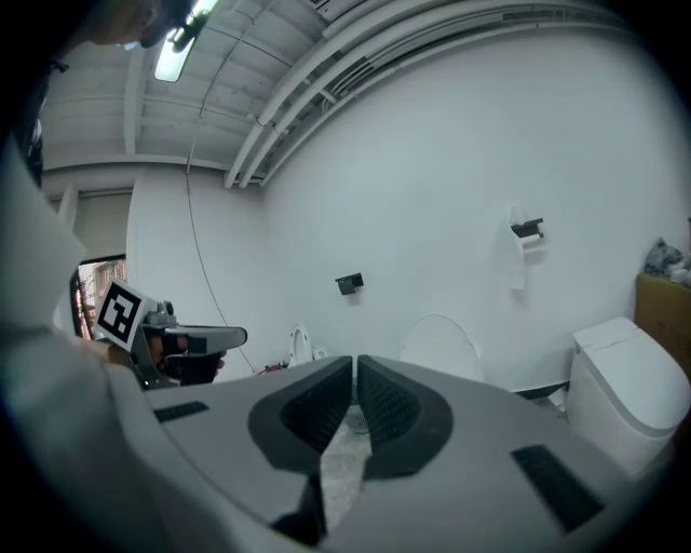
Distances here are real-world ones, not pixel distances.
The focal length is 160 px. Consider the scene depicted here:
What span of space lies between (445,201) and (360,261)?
27.34 inches

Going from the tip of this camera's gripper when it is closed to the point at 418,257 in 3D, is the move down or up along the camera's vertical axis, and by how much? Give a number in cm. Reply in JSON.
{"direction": "up", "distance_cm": 16.0}

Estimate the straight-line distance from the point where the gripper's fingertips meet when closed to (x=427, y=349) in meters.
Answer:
0.728

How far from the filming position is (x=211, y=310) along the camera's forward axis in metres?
1.321

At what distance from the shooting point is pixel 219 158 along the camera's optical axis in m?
1.434

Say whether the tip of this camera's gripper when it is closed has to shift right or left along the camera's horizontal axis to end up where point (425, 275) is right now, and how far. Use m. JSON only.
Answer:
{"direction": "right", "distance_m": 0.472}

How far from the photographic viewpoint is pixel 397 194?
96.5 cm

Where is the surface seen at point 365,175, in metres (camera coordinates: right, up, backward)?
(0.115, 0.722, -1.073)

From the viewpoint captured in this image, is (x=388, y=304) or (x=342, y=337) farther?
(x=342, y=337)

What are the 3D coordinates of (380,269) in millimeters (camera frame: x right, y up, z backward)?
(215, 38, -1116)

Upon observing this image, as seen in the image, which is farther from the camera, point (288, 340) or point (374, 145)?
point (288, 340)

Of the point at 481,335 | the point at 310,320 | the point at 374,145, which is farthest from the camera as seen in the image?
the point at 310,320

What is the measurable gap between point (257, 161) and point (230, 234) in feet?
2.918

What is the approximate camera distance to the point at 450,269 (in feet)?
2.785

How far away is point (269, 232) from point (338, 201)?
118.7cm

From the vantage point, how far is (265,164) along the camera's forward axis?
1959 millimetres

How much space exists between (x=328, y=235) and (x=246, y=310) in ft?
3.999

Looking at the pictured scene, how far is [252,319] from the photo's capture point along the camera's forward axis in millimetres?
1615

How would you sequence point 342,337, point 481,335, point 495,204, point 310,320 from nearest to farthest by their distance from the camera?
1. point 495,204
2. point 481,335
3. point 342,337
4. point 310,320

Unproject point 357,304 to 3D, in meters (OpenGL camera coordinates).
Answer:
(0.066, -0.229, -1.271)

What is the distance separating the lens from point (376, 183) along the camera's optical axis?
1038 mm

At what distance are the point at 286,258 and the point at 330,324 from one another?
895mm

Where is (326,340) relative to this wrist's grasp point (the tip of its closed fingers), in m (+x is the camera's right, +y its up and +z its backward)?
(-0.222, -0.606, -1.451)

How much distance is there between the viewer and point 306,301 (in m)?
1.665

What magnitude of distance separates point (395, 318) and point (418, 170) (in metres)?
0.982

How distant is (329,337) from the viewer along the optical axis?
1523mm

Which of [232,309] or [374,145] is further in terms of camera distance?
[232,309]
